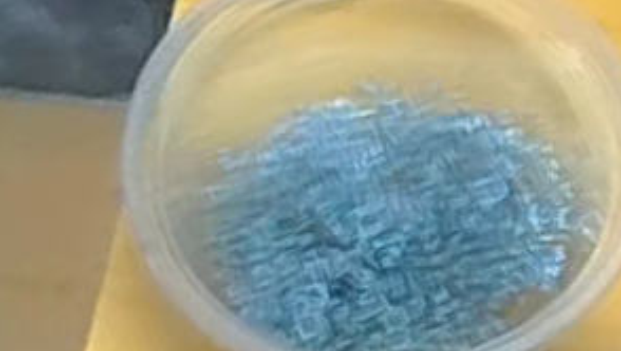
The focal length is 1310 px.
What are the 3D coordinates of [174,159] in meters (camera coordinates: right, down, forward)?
(-0.041, -0.005, 0.395)

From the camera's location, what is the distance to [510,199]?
37.9 cm

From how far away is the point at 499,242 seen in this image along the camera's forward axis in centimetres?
37.4

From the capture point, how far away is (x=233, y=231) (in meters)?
0.377

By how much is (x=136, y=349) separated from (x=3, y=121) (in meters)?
0.699

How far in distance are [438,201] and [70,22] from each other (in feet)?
2.136

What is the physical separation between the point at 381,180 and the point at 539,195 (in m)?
0.046

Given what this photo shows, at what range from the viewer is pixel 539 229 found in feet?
1.224

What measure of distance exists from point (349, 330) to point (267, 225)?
41mm

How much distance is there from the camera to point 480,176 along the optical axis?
0.385m

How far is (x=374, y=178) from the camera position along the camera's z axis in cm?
38.9

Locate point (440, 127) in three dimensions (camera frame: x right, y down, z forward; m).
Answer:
(0.039, -0.014, 0.396)

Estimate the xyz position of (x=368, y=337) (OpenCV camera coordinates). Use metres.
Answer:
(0.016, 0.044, 0.364)

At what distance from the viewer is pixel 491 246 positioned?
1.227 ft

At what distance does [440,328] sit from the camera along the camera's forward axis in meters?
0.366

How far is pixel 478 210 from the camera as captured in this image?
1.245 ft
